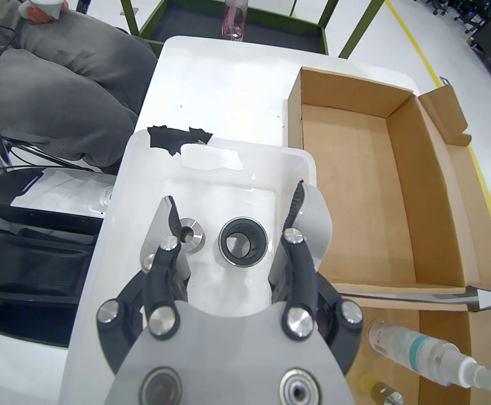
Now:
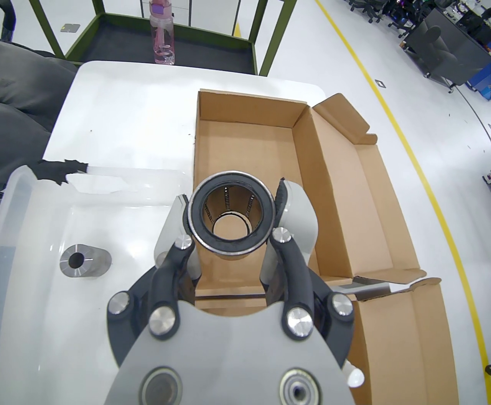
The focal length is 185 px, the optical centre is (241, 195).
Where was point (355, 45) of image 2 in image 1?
[418, 37]
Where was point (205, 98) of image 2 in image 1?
[306, 77]
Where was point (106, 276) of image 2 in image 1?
[201, 255]
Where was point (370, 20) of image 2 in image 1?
[435, 12]
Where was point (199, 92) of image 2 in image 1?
[301, 70]
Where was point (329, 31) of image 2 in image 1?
[390, 20]
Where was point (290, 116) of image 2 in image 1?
[388, 105]
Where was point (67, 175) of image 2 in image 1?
[184, 145]
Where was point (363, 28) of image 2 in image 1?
[427, 20]
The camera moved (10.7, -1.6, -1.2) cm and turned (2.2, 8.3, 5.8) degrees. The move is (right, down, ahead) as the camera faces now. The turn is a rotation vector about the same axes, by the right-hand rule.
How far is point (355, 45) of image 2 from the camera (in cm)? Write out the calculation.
Same point in image 1: (418, 37)
Lens distortion: too large to triangulate
Depth by eye ≈ 214.4 cm
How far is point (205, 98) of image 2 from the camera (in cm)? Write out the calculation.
Same point in image 1: (306, 77)
Lens distortion: small
Without the rotation = (306, 77) rotated by (-2.2, -8.3, -5.8) degrees = (265, 86)
Shift in x = 265 − 205 = 60 px
Pixels from centre = 265 − 241 = 24 px
Depth = (focal length × move right − pixels from centre × move ahead) ÷ shift = (185 × 10.7 − 24 × (-1.2)) ÷ 60 = (1979.5 − (-28.8)) ÷ 60 = 2008.3 ÷ 60 = 33.5 cm
